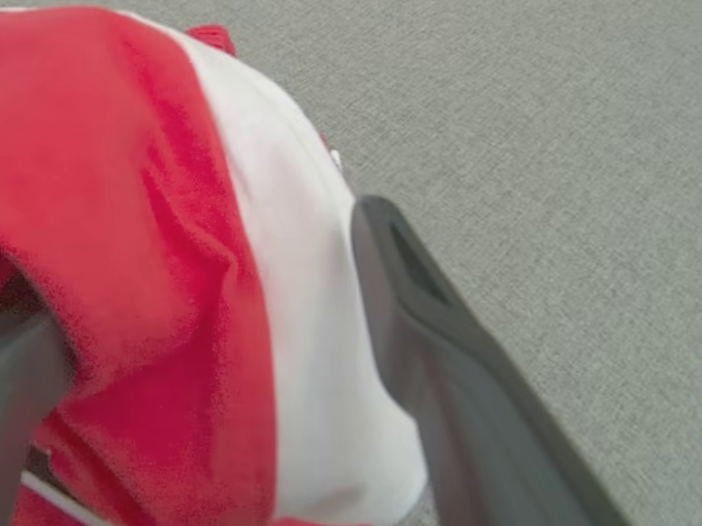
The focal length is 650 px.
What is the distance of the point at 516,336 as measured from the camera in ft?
0.780

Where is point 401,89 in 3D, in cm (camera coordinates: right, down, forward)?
(2.3, -7.9, 30.3)

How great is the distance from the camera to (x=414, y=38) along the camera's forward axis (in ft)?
1.080

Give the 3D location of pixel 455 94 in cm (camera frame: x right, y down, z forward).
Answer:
(4.7, -7.7, 30.8)

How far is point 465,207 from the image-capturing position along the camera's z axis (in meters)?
0.268

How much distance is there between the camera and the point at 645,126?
0.324m

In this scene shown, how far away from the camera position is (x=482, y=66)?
32.5cm

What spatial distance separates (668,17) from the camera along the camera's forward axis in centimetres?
38.9

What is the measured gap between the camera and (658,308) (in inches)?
10.29

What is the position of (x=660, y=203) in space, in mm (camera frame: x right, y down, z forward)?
(122, -25, 295)

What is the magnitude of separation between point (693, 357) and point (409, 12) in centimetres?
20.3

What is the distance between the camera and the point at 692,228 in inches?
11.44

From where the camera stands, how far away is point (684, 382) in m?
0.245
